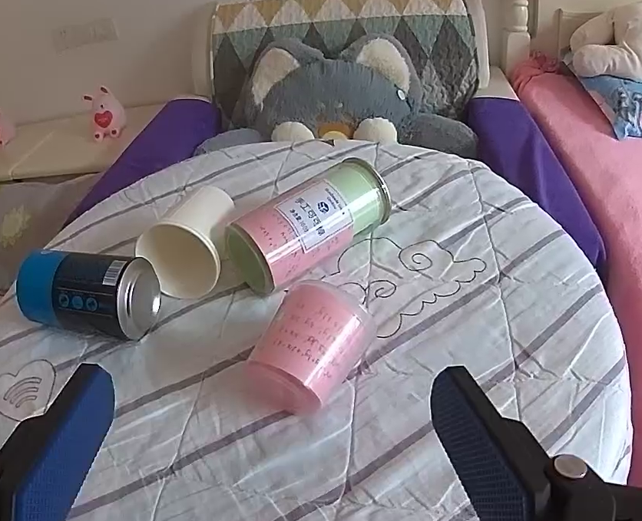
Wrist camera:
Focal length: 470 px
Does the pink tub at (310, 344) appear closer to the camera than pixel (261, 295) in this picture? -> Yep
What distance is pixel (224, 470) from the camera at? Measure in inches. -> About 10.7 inches
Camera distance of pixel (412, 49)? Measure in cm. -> About 105.6 centimetres
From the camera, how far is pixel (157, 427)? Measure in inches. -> About 11.6 inches
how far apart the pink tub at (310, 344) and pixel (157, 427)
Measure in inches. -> About 4.8 inches
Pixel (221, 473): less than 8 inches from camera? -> Nope
